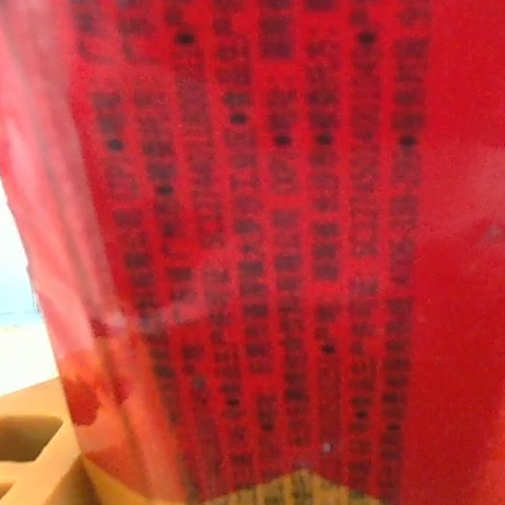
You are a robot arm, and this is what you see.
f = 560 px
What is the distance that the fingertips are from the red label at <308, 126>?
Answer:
Around 2.3 in to the red label at <308, 126>.
